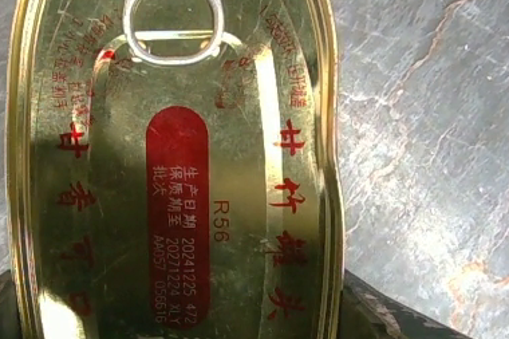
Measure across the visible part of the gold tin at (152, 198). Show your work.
Real span ≈ 7.0 cm
Opposite edges: (10, 198), (339, 198)
Span in the image = 339 − 10 = 329 px
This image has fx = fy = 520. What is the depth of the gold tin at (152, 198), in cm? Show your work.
Depth = focal length × real span / span in the image = 520 × 7.0 / 329 = 11.1 cm
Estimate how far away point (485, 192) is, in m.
0.163
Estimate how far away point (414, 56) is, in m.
0.158
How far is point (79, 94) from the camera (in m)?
0.111
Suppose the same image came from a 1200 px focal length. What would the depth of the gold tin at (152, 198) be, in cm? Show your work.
Depth = focal length × real span / span in the image = 1200 × 7.0 / 329 = 25.5 cm
